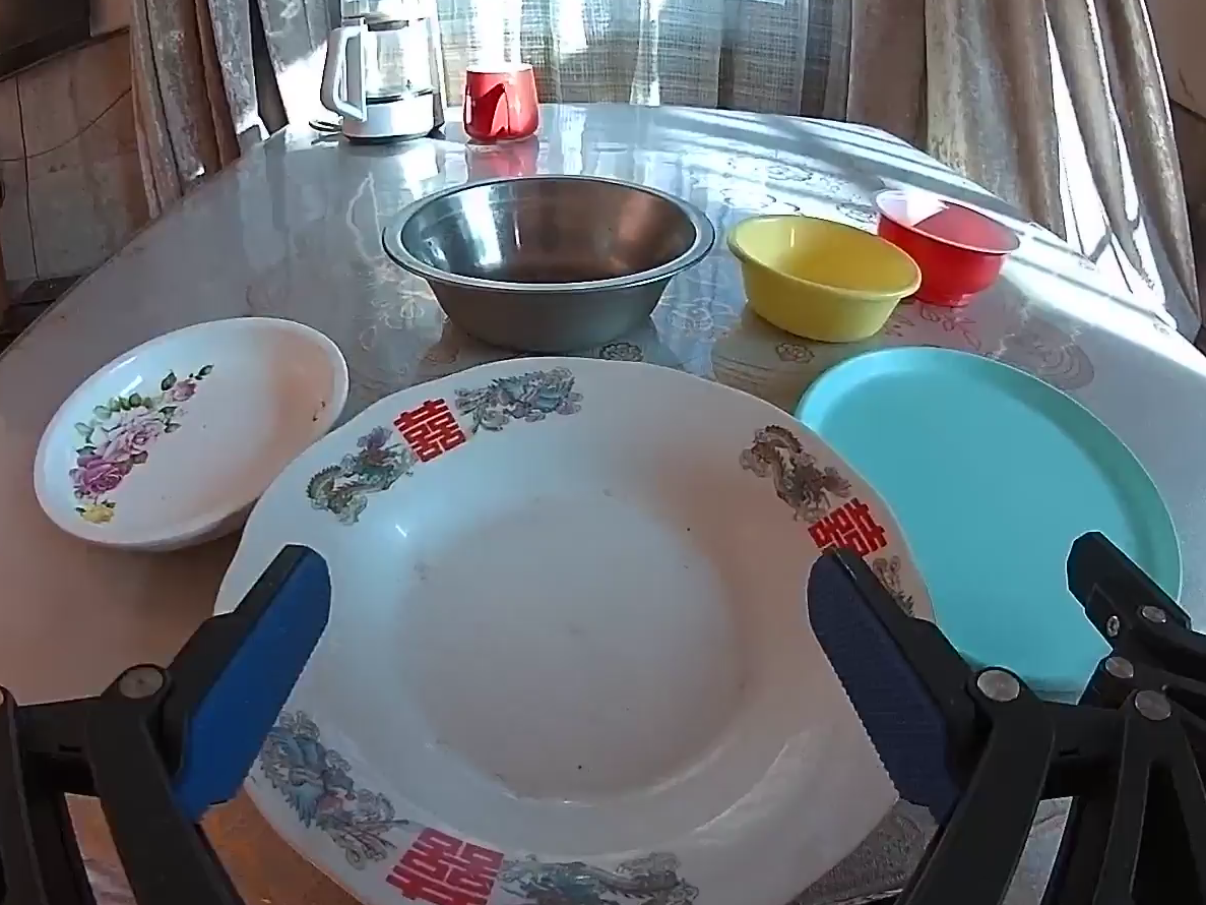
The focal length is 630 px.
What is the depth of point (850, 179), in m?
0.612
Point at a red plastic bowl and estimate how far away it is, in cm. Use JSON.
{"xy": [958, 246], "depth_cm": 32.7}
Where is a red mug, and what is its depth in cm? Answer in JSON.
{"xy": [501, 100], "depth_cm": 65.6}
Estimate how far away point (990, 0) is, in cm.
75.1
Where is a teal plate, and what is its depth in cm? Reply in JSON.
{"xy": [992, 471], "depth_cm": 23.4}
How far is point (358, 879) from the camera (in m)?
0.088
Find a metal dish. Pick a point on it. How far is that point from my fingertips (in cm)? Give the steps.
Where the fingertips would meet: at (566, 535), depth ~ 13.1 cm
Metal dish: at (541, 264), depth ~ 38.6 cm
Ahead = object depth - fingertip depth = 38.6 - 13.1 = 25.5 cm
Right of the fingertips ~ -1.6 cm
Down from the fingertips ~ -10.1 cm
Straight-line distance = sqrt(ahead**2 + right**2 + down**2) = sqrt(25.5**2 + (-1.6)**2 + (-10.1)**2) = 27.5 cm
